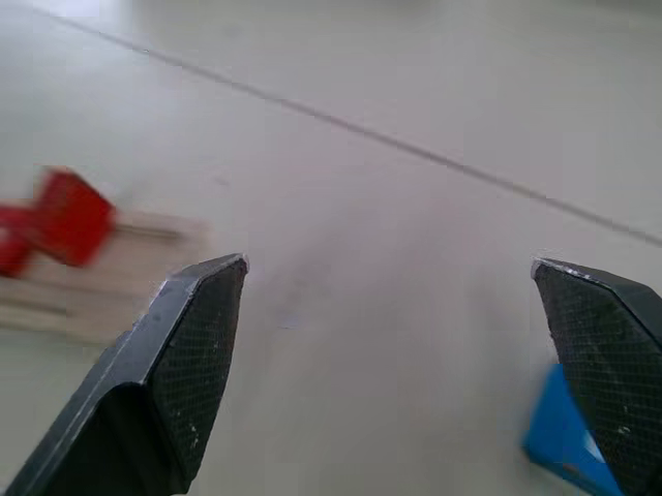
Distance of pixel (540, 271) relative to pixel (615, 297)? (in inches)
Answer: Around 1.1in, point to point.
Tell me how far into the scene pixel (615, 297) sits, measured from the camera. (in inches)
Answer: About 2.8in.
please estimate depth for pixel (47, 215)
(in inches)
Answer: Maybe 5.9in.
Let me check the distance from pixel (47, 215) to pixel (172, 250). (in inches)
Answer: Around 1.8in, point to point.
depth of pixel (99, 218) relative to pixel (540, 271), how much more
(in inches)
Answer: I'd say 2.7in.
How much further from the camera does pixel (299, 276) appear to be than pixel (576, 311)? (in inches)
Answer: 2.6in.
